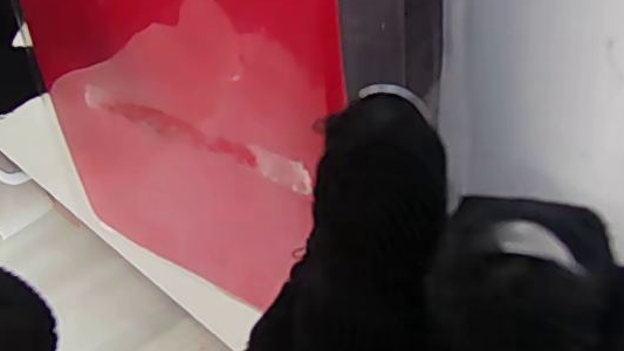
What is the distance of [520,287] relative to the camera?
0.069 meters

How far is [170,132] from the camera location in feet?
0.614

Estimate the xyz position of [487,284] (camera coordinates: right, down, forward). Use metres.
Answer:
(0.020, 0.012, 0.071)

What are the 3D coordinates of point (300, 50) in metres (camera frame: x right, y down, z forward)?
(-0.002, -0.027, 0.142)

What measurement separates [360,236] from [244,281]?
11.5cm

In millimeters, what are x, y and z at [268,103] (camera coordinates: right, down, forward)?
(-10, -17, 154)

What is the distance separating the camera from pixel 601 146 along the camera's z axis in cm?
16.2

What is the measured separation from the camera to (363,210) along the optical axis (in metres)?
0.090

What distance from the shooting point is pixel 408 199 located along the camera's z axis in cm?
9.0

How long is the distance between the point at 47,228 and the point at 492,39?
672 millimetres

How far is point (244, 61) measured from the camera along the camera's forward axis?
0.504 ft

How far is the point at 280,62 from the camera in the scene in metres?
0.147

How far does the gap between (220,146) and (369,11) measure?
5.7 centimetres

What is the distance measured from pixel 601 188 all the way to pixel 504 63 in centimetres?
4.2

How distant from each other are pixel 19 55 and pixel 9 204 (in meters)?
0.614

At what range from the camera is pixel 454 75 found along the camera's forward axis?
0.604ft

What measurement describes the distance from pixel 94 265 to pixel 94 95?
1.750ft

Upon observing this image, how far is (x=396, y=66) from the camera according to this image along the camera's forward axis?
0.151 meters
